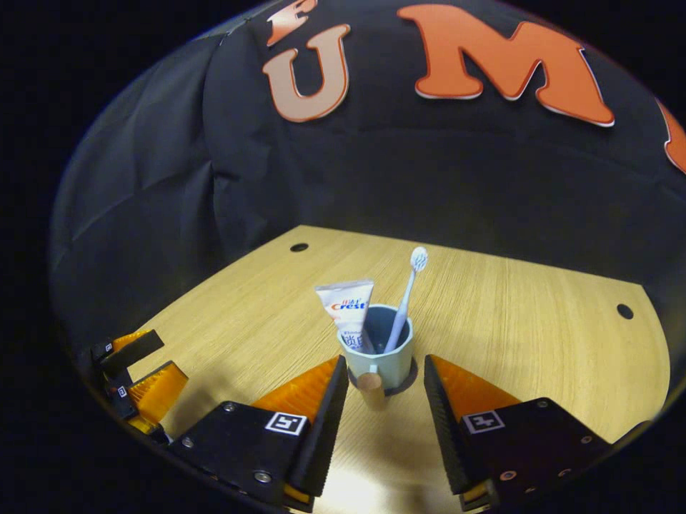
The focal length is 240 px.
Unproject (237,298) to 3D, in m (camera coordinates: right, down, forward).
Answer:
(-0.237, 0.099, 0.465)

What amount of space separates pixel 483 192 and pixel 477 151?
9.4 cm

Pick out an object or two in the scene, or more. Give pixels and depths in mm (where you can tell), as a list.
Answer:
- toothbrush (406, 296)
- desktop (537, 321): 250 mm
- toothpaste (346, 308)
- coaster (413, 373): 238 mm
- cup (377, 357)

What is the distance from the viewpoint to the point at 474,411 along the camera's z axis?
66 mm

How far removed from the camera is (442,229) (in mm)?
477

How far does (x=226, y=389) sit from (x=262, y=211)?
637mm

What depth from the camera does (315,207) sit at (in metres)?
0.657

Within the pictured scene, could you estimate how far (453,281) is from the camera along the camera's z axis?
392 millimetres

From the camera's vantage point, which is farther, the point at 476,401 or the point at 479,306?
the point at 479,306

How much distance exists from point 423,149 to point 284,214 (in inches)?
19.78

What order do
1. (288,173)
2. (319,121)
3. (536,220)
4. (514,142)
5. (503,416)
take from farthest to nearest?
(288,173) > (319,121) > (536,220) > (514,142) > (503,416)

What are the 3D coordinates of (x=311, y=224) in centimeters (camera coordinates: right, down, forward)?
(-10.3, -11.6, 72.2)

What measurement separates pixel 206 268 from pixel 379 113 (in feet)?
2.451

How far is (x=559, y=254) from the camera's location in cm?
32.6

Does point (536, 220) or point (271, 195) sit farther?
point (271, 195)

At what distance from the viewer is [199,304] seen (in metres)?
0.467

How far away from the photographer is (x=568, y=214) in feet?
0.867

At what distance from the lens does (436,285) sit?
15.47 inches
